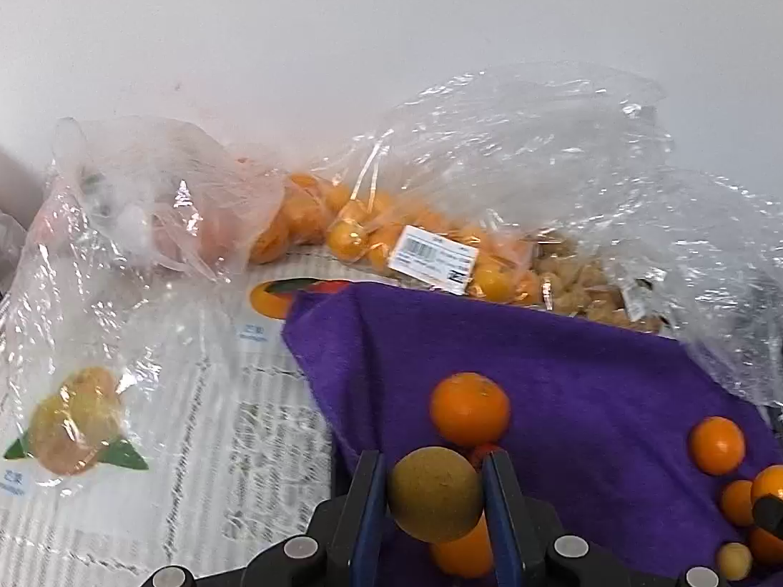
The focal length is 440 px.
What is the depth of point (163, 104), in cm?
29.4
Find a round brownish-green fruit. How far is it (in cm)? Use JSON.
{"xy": [434, 486], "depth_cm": 11.3}
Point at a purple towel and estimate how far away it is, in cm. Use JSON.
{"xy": [605, 402], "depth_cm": 29.2}
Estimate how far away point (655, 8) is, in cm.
27.8
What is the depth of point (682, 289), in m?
0.332
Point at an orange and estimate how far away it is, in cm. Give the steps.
Location: (470, 409)
Edge pixels: (430, 418), (508, 400)
Size in pixels = sqrt((508 - 430)**2 + (418 - 400)**2) = 80 px
Physical size ~ 4.2 cm
Depth = focal length * physical size / size in pixels = 440 * 4.2 / 80 = 23.1 cm
